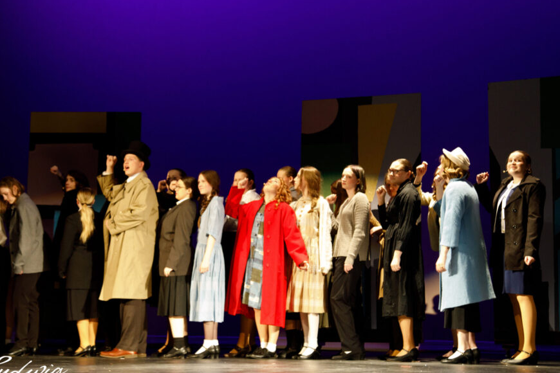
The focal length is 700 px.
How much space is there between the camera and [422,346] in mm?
6688

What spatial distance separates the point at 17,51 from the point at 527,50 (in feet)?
18.6

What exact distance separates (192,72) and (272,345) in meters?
3.66

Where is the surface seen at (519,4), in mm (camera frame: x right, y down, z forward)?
(2307, -1761, 6835)

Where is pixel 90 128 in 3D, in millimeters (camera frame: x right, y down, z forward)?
(-2061, -633, 7622)

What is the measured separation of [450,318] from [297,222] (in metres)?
1.40

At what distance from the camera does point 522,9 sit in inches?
268

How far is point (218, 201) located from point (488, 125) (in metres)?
2.70

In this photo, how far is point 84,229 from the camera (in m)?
5.75

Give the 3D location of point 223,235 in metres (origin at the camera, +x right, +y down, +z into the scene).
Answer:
(-0.50, 0.43, 6.20)

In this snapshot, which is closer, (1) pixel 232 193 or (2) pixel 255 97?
(1) pixel 232 193

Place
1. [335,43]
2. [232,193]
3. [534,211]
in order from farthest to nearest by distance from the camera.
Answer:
1. [335,43]
2. [232,193]
3. [534,211]

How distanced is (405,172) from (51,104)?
15.0ft

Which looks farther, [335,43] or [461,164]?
[335,43]

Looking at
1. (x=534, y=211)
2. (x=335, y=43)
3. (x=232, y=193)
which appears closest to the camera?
(x=534, y=211)

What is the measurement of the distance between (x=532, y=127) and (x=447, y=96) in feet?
3.21

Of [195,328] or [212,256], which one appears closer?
[212,256]

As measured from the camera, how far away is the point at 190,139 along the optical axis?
25.8ft

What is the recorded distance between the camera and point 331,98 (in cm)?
726

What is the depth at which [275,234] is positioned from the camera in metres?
5.54

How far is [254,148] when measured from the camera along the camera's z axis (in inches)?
302

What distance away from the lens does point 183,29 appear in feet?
26.4

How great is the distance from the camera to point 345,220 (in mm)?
5525
